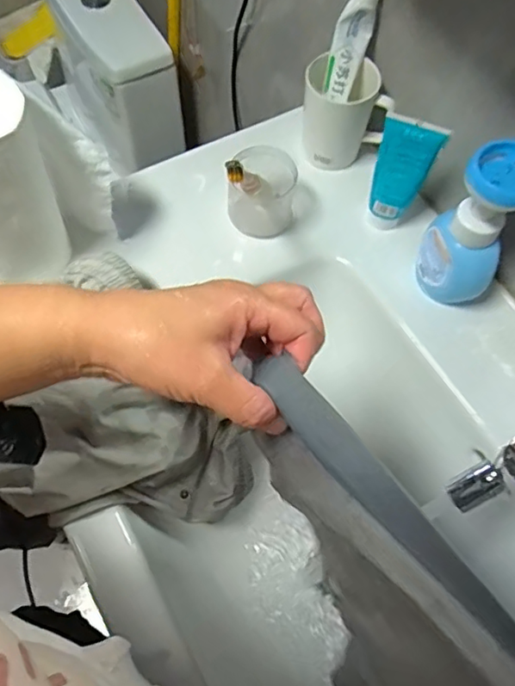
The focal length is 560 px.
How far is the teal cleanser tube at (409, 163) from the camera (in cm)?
59.7
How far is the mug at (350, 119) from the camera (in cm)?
65.6
